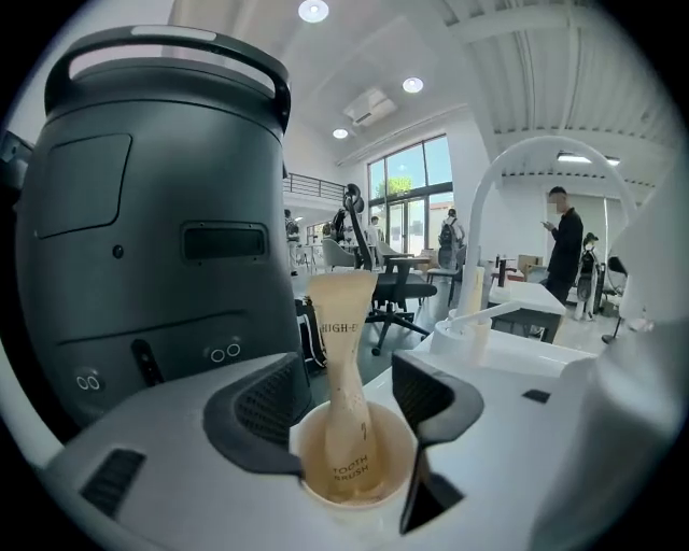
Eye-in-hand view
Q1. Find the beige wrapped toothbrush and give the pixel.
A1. x=348, y=365

